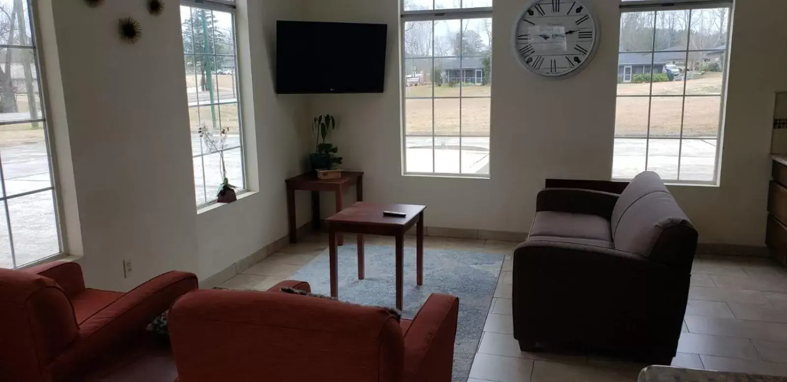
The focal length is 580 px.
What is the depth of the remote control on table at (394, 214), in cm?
373.4
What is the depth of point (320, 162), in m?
5.22
